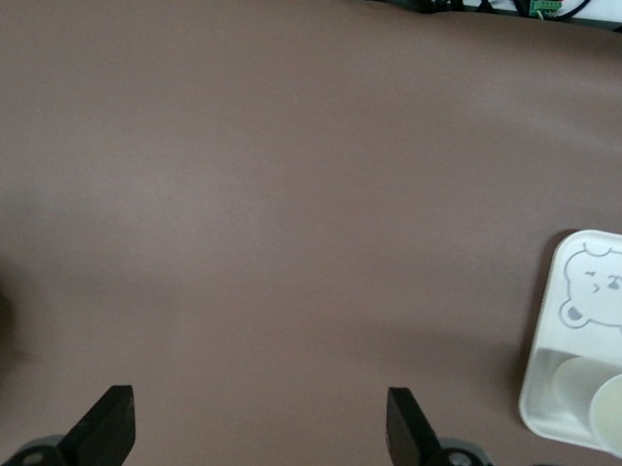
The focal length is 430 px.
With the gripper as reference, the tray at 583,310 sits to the right.
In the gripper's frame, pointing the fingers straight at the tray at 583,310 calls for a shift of 31.9 cm right and 2.7 cm down.
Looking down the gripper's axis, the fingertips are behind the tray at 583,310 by 28.0 cm.
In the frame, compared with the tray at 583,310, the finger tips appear lower.
